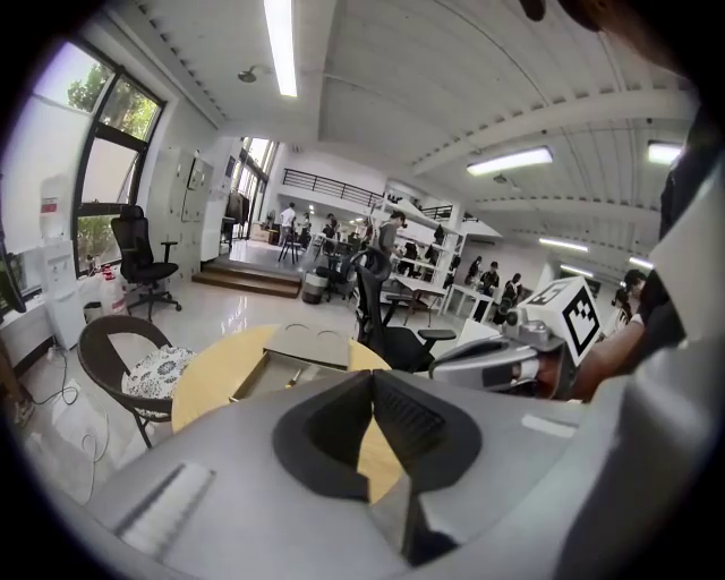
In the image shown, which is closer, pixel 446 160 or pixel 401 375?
pixel 401 375

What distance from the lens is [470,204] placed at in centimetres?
344.1

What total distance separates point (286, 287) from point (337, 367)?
2.634m

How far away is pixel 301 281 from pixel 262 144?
17.617 ft

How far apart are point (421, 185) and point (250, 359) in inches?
153.93

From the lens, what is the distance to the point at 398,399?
0.082 meters

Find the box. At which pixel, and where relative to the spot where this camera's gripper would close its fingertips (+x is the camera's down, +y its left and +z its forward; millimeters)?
(266, 381), offset (179, 254, 252)

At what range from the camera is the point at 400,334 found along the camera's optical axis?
1.362 meters

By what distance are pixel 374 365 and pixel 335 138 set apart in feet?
11.650

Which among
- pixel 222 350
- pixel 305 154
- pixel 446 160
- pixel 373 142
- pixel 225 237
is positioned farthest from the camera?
pixel 305 154

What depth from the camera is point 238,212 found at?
3504 millimetres

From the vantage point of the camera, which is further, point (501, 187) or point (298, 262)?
point (298, 262)

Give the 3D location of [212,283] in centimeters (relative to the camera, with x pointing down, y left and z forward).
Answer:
(-7.3, 243.4, 218.9)

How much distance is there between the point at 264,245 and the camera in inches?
196.71

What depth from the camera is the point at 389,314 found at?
4.800 ft

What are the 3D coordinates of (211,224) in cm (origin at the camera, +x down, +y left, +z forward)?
(-109.1, 264.1, 224.4)

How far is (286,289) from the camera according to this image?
266.1 cm

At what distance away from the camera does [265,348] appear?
0.409 metres
